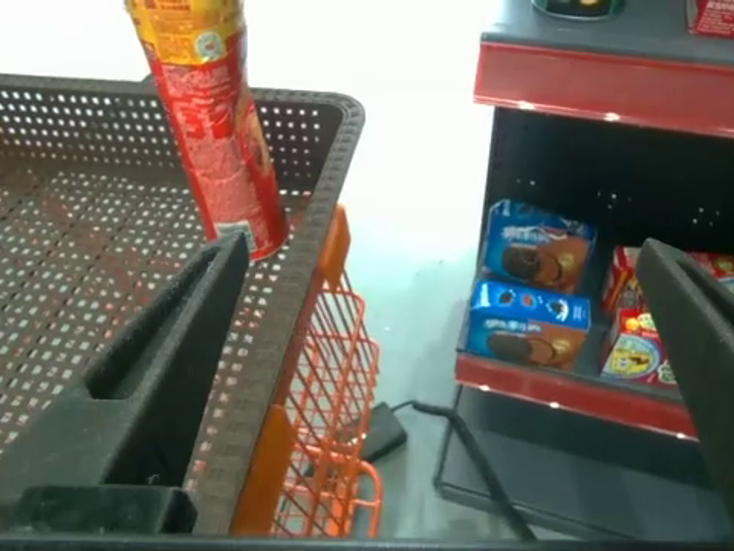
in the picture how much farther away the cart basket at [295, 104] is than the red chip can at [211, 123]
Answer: 0.109 m.
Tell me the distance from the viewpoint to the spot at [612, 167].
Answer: Close to 0.620 m.
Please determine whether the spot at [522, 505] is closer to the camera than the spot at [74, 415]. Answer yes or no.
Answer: No.
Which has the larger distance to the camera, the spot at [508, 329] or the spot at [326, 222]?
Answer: The more distant is the spot at [508, 329].
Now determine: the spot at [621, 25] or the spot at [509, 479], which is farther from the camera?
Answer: The spot at [509, 479] is the more distant one.
